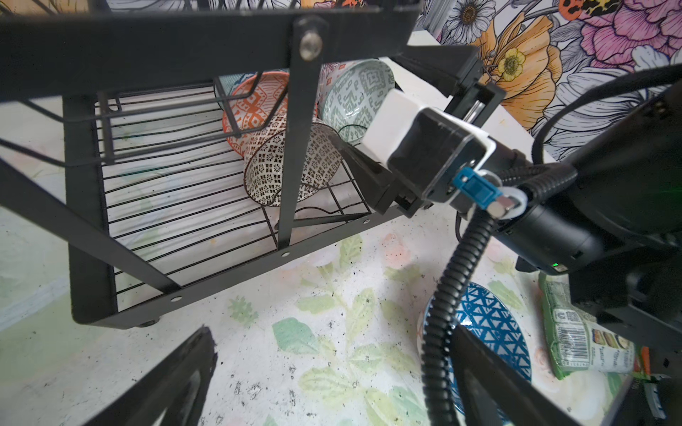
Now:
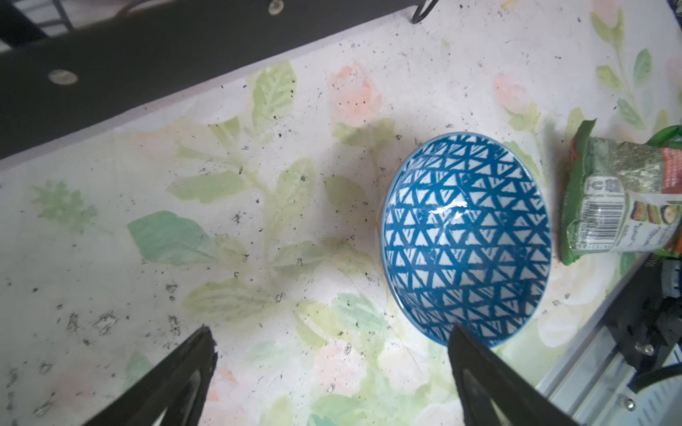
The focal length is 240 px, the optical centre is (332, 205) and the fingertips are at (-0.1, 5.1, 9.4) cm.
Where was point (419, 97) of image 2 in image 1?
[432, 251]
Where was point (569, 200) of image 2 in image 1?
[547, 326]
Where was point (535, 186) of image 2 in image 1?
[510, 314]
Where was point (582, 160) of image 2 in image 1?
[545, 296]
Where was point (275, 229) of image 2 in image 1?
[352, 334]
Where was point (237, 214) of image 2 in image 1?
[330, 322]
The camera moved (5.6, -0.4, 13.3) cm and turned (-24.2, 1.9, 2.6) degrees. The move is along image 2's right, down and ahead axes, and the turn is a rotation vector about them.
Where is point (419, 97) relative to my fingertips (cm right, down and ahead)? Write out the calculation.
Match in image 1: (432, 251)
Lens distortion: small, but non-square pixels can throw off triangulation
Depth ≈ 20.5 cm
Right of the camera ≈ 7.5 cm
Down from the camera ≈ -8.7 cm
From the fingertips = (right, down, depth) − fingertips = (7.5, -8.7, 20.5) − (-0.1, 5.1, 9.4) = (7.6, -13.8, 11.1) cm
Would the fingertips close on that exact spot? no
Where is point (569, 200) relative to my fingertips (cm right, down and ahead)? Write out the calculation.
Match in image 1: (547, 326)
Lens distortion: small
With the camera's turn undone = (547, 326) rotated by (24.2, -1.9, -2.6) degrees = (516, 206)
Shift in x = 516 − 569 = -53 px
Pixels from centre = 516 − 332 = 184 px
Depth = (focal length × move right − pixels from centre × move ahead) / shift = (240 × 5.6 − 184 × 13.3) / (-53) = (1344 − 2447.2) / (-53) = -1103.2 / (-53) = 20.8 cm
Right of the camera = (x − centre x) × depth / focal length = (569 − 332) × 20.8 / 240 = 20.5 cm
Down from the camera = (y − centre y) × depth / focal length = (200 − 205) × 20.8 / 240 = -0.4 cm
From the fingertips = (right, down, depth) − fingertips = (20.5, -0.4, 20.8) − (-0.1, 5.1, 9.4) = (20.6, -5.5, 11.4) cm
Would the fingertips close on that exact spot? no
